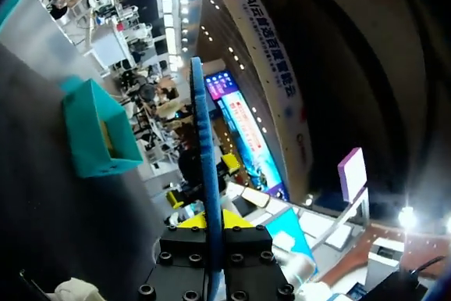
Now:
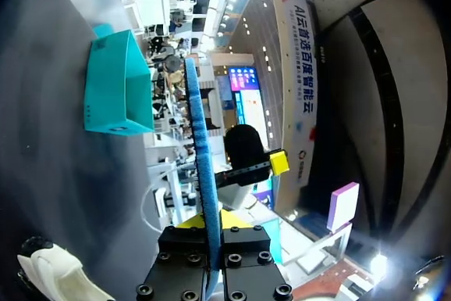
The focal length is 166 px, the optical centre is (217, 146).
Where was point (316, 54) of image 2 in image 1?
[280, 37]
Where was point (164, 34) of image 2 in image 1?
[131, 67]
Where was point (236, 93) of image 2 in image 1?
[218, 100]
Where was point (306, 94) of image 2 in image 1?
[284, 79]
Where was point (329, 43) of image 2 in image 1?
[289, 22]
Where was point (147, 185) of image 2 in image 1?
[155, 214]
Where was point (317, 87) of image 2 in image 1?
[292, 69]
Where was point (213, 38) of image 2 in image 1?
[179, 55]
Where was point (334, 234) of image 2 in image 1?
[353, 204]
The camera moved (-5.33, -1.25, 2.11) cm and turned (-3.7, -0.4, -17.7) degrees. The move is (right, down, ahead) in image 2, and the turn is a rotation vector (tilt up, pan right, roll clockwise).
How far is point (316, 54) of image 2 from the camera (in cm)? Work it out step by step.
Match in image 1: (280, 37)
Lens distortion: too large to triangulate
Estimated depth ≈ 381.5 cm
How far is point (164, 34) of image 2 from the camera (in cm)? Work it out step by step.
Match in image 1: (131, 67)
Lens distortion: too large to triangulate
Estimated depth ≈ 365.9 cm
